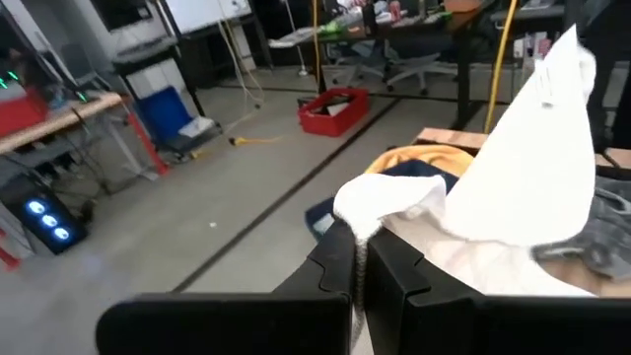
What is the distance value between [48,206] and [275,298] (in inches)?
111.78

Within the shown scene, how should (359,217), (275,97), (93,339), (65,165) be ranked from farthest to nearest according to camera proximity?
1. (275,97)
2. (65,165)
3. (93,339)
4. (359,217)

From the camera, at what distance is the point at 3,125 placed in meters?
2.001

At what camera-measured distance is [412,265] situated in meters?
0.071

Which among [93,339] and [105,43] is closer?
[93,339]

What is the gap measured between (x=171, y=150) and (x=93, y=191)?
2.590 feet

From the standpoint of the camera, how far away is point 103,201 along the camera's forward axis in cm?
276.8

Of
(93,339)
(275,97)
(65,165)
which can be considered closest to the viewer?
(93,339)

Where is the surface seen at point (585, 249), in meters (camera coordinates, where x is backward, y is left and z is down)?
(-0.543, -0.459, 0.119)

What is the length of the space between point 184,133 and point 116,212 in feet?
3.526

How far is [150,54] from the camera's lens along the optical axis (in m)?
3.001

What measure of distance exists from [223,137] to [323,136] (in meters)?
1.147

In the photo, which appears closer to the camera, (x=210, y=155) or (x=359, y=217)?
(x=359, y=217)

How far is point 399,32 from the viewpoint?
2.333 meters

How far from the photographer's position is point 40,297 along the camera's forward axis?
192.9 cm

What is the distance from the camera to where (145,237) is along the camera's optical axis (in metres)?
2.184

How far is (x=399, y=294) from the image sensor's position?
6.2 centimetres

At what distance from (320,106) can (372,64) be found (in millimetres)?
898

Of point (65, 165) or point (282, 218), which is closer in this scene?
point (282, 218)

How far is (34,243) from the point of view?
2.387 m

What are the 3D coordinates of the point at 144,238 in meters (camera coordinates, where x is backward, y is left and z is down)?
(-2.176, 1.193, 0.393)

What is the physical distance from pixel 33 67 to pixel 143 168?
1111mm

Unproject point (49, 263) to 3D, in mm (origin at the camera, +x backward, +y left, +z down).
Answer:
(-2198, 1869, 578)
